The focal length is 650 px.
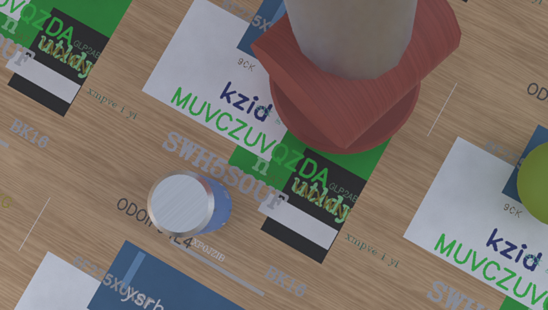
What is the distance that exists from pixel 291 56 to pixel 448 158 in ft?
0.820

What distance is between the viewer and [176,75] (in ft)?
2.131

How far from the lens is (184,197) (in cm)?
50.3

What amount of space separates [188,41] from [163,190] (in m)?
0.205

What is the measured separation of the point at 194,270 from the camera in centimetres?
63.1

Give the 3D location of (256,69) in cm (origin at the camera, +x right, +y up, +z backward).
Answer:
(-1.8, 8.5, -64.6)

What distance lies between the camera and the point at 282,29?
466mm

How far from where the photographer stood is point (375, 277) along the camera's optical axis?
0.623 meters

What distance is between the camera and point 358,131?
1.579 ft

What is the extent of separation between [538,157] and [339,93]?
22.9cm

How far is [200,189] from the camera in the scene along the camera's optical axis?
0.503m

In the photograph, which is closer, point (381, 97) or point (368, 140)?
point (381, 97)

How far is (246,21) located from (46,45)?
0.673 feet

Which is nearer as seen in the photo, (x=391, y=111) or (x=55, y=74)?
(x=391, y=111)

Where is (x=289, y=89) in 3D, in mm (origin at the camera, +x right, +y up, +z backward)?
(12, 51, -501)

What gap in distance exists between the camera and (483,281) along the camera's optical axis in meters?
0.618

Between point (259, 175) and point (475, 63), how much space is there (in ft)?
0.784

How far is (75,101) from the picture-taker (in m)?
0.652

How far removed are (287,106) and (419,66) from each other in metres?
0.166

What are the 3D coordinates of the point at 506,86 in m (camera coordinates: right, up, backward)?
(0.228, 0.067, -0.633)

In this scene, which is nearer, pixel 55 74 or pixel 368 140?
pixel 368 140

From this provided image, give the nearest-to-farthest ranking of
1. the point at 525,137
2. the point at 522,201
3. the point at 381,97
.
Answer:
the point at 381,97 → the point at 522,201 → the point at 525,137

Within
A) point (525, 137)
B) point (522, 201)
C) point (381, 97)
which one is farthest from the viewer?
point (525, 137)
